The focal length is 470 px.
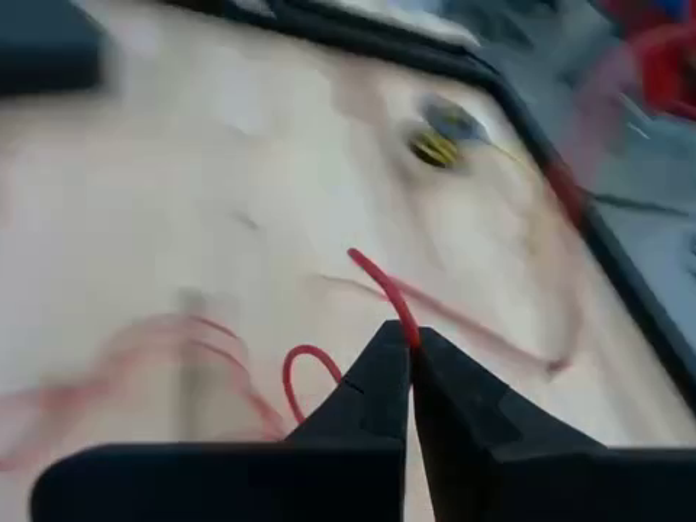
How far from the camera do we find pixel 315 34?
0.50 metres

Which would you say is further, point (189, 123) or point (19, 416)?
point (189, 123)

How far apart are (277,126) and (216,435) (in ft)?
0.83

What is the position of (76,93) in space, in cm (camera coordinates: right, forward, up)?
(-18.9, 33.2, 11.6)

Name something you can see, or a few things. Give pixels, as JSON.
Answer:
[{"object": "short stretch", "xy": [374, 276]}, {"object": "cord", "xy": [287, 377]}]

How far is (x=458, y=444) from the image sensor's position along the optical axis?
6.9cm

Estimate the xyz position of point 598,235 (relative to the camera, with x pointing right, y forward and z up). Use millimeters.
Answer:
(235, 430, 24)

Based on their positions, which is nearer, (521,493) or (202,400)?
(521,493)

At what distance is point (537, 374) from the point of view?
0.31 m

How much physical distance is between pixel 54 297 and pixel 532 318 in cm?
30.5

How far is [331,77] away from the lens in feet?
1.55

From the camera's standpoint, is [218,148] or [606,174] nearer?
[218,148]

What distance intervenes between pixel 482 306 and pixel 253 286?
0.16m

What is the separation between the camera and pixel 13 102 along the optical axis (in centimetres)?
30.8

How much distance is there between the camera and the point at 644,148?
9.349 feet

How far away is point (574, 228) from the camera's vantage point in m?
0.45

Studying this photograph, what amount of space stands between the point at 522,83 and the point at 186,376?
10.068 ft

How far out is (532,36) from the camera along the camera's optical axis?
3376 mm
